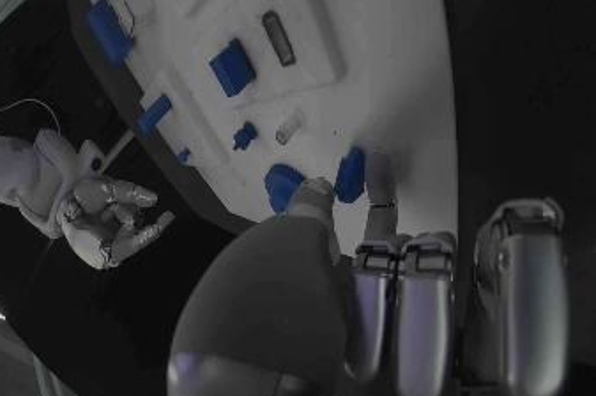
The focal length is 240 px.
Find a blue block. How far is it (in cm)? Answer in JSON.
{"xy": [232, 68], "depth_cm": 11.7}
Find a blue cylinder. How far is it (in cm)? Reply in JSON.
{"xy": [149, 121], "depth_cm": 19.0}
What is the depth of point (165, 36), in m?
0.158
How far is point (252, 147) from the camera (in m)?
0.204
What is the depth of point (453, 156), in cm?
10.9
